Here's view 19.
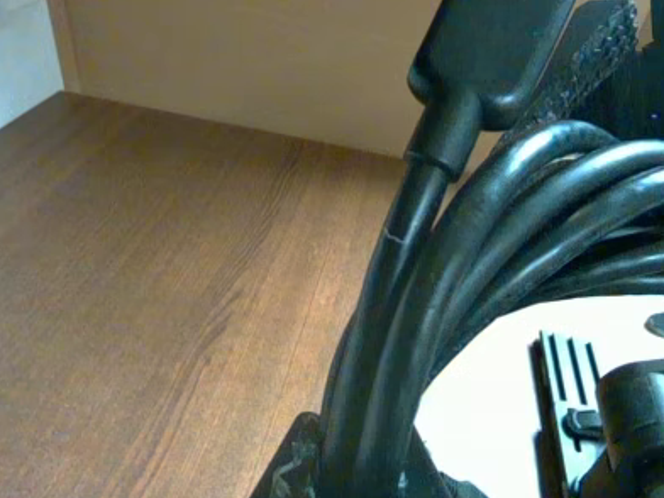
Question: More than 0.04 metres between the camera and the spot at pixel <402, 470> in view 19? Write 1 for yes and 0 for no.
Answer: 1

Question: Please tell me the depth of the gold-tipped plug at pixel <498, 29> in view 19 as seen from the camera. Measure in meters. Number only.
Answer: 0.070

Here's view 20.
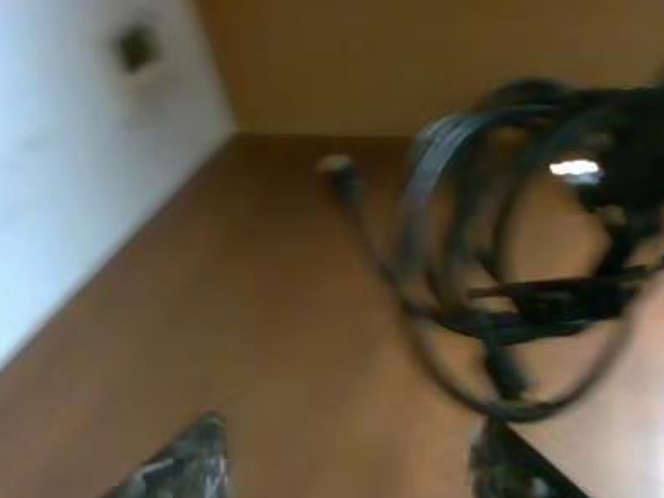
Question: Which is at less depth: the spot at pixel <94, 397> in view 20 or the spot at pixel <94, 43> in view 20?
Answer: spot at pixel <94, 397> in view 20

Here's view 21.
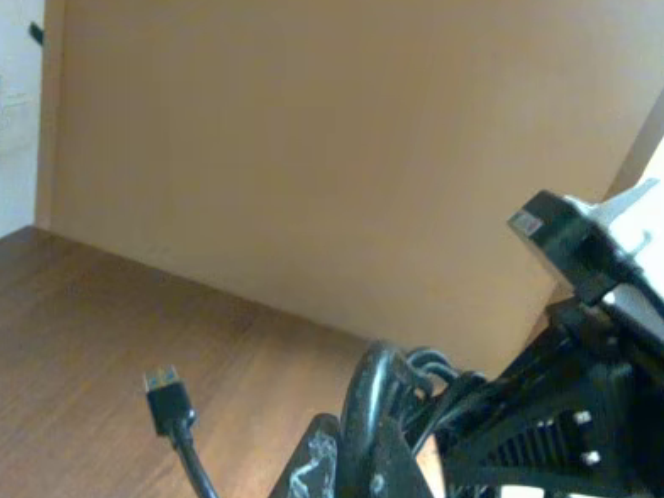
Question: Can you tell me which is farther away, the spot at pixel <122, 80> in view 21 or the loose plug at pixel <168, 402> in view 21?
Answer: spot at pixel <122, 80> in view 21

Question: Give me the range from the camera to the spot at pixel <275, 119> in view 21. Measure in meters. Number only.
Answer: 0.819

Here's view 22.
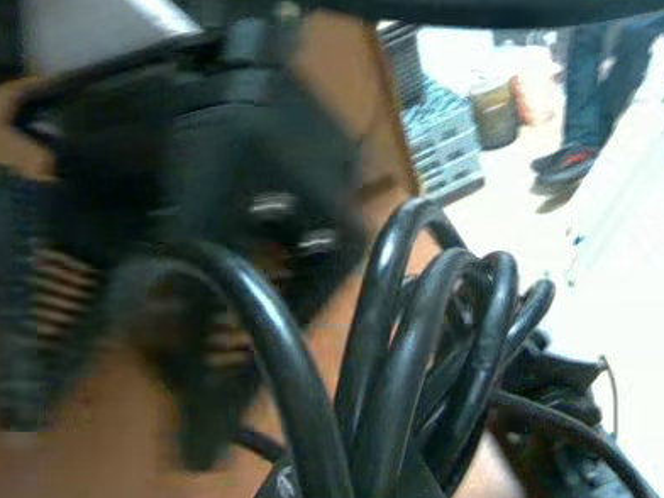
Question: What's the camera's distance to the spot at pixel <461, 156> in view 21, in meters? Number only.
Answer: 0.783

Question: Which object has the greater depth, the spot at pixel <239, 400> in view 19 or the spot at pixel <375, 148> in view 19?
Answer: spot at pixel <375, 148> in view 19

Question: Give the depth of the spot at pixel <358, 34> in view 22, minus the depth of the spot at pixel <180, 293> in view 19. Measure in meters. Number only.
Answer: 0.192

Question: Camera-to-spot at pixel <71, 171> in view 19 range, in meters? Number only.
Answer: 0.744

